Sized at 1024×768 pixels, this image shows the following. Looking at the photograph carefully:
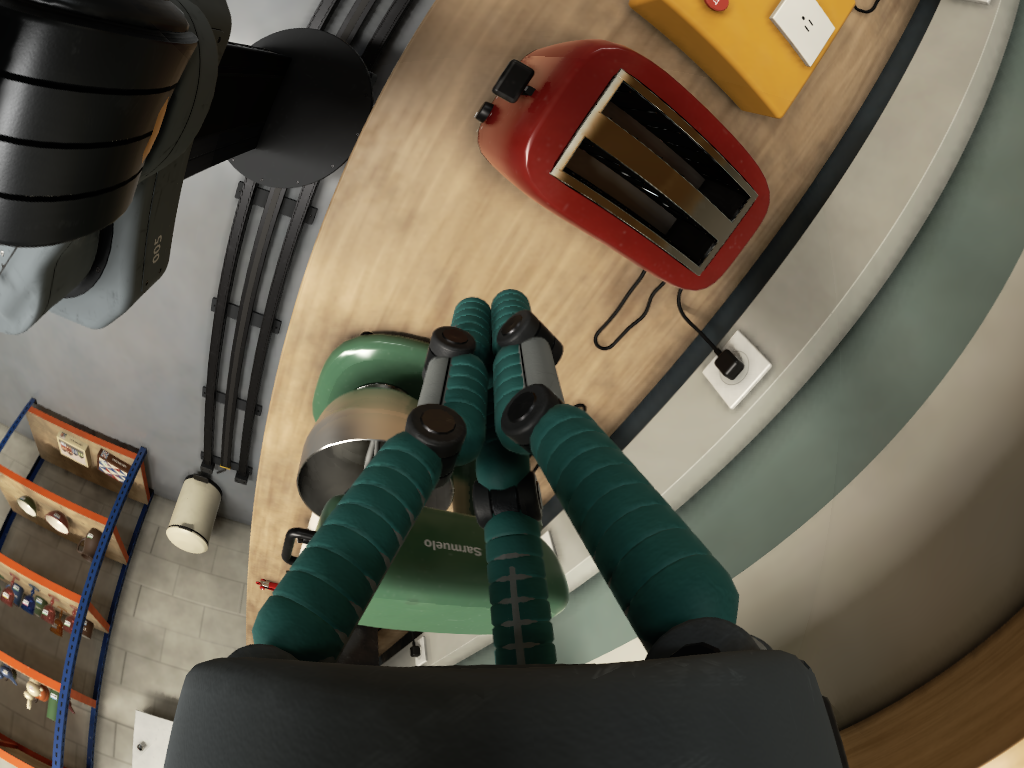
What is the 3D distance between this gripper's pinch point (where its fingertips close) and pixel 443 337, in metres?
0.04

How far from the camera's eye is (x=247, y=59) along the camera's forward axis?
49.9 cm

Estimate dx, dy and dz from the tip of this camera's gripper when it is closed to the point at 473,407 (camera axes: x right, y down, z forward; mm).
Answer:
(-3, 28, -55)

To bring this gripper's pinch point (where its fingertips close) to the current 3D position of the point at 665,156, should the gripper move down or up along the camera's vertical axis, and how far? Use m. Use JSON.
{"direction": "up", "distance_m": 0.206}

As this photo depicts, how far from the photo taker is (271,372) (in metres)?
1.53

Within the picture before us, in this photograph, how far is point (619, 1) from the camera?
1.081 ft

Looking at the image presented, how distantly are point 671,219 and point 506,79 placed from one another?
23.3 centimetres

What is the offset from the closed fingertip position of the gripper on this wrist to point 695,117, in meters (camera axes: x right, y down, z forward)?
(0.158, -0.197, 0.106)

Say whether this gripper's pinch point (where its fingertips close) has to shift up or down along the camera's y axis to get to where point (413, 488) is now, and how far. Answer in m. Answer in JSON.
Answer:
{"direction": "down", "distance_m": 0.043}

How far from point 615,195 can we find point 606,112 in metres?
0.09

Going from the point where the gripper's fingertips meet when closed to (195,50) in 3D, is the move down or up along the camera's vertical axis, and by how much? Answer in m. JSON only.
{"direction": "up", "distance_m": 0.127}

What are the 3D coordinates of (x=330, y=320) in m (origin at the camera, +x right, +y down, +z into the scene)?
(-0.250, -0.088, 0.535)

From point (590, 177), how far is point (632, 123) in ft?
0.23

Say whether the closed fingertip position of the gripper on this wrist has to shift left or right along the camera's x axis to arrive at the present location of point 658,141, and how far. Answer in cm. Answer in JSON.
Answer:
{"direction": "right", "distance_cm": 15.1}

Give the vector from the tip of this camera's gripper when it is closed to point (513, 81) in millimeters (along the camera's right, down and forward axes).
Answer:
(8, -210, 96)

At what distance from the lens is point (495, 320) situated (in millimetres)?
149

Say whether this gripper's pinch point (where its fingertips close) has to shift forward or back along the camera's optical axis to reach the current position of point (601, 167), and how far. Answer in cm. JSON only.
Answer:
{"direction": "forward", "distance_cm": 19.2}

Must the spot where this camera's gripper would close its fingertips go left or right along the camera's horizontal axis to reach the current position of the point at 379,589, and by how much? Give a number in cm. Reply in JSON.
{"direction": "left", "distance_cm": 11.6}

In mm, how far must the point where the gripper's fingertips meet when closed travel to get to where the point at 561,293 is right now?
432

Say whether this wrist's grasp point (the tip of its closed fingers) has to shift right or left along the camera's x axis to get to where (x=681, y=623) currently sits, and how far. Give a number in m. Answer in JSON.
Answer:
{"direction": "right", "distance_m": 0.028}
